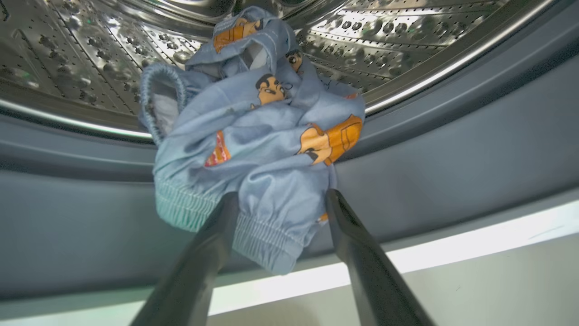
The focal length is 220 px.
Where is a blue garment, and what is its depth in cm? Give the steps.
Position in the image: (254, 123)
Opposite edges: (141, 81), (334, 173)
Span in the image = sqrt((334 - 141)^2 + (173 - 81)^2) = 214 px
Real span: about 12.4 cm
Distance = focal length * real span / span in the image = 220 * 12.4 / 214 = 12.7 cm
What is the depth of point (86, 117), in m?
0.122
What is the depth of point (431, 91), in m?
0.136
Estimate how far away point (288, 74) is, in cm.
17.2
